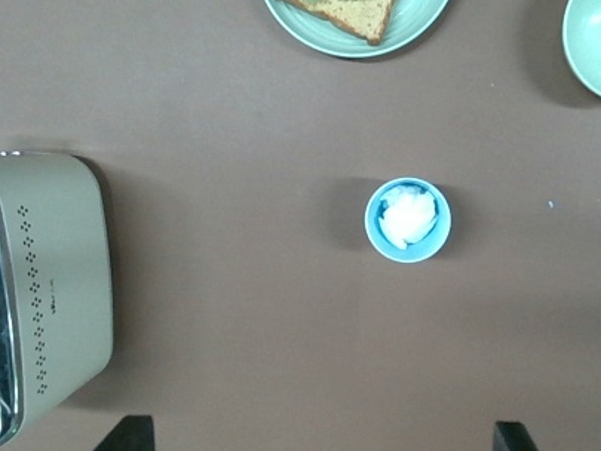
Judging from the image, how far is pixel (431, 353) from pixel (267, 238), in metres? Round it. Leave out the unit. 0.22
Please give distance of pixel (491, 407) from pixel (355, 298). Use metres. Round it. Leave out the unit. 0.19
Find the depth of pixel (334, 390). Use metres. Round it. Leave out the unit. 0.63
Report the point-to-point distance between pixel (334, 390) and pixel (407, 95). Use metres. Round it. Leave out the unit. 0.33
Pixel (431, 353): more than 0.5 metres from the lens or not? yes
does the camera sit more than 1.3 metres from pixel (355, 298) no
